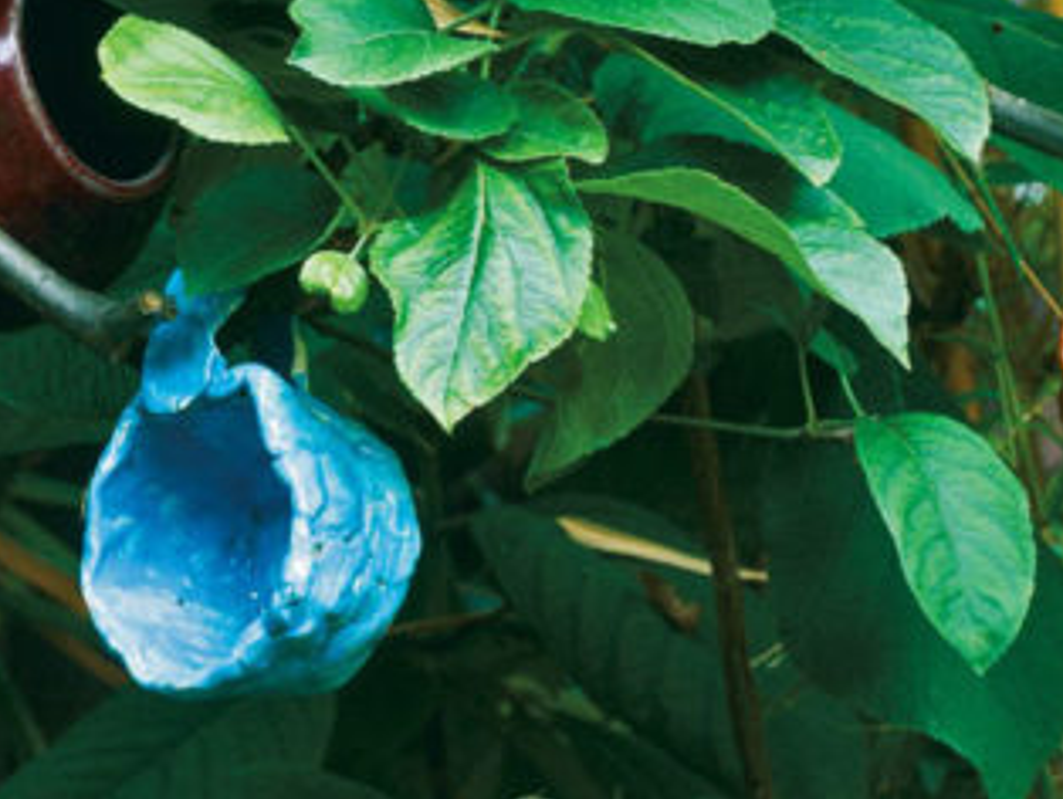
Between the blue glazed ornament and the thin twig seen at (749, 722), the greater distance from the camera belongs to the thin twig.
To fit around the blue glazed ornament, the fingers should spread nine centimetres.
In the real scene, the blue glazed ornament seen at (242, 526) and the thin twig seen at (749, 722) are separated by thirty-three centimetres, point to point.
